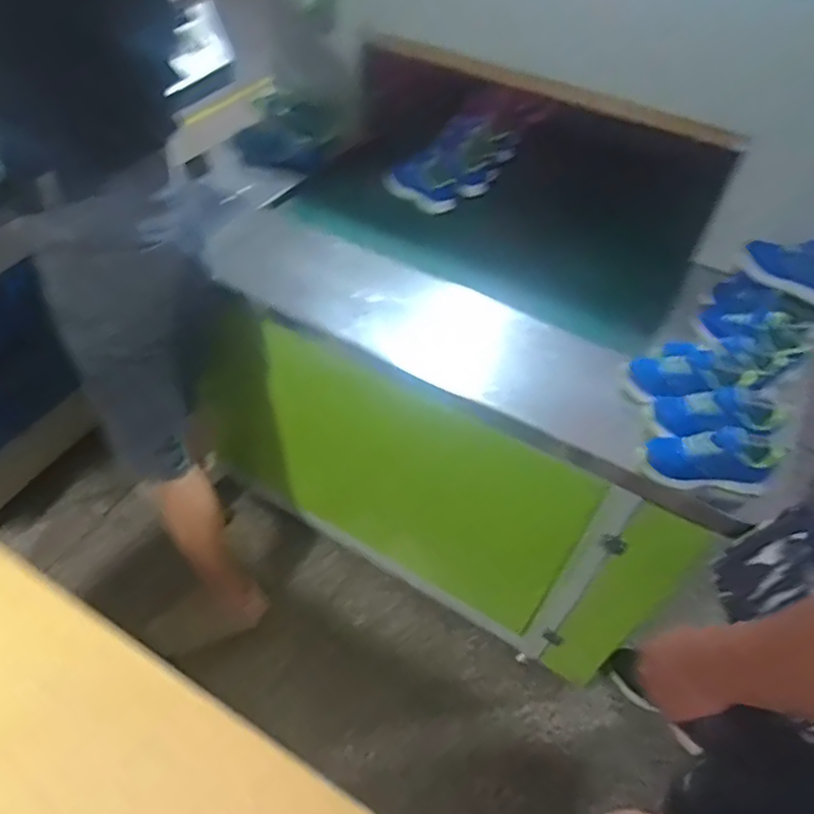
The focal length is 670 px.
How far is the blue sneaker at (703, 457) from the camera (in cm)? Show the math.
Edge pixels: (643, 450), (777, 464)
Physical size across the line of sight ≈ 18.5 cm
Apparent size = √((777 − 643)² + (464 − 450)²) = 135 px
Depth = focal length × physical size / apparent size = 670 × 18.5 / 135 = 91.8 cm
